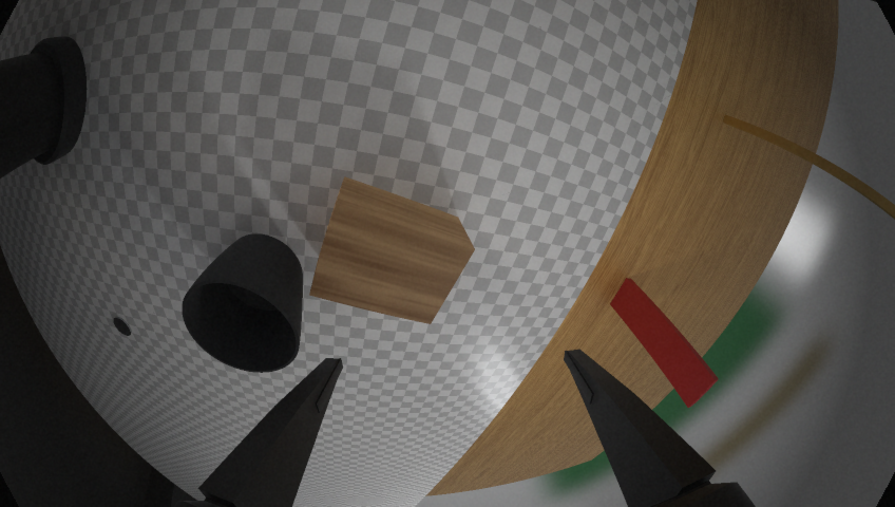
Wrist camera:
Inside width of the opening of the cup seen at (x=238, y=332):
0.066 m
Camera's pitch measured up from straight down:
35°
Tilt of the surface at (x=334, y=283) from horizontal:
0°
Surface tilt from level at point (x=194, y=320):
86°
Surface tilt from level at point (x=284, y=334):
83°
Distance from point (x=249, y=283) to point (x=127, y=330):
0.224 m
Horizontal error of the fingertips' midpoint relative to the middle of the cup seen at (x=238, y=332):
0.111 m
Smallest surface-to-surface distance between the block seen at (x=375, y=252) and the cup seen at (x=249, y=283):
0.008 m
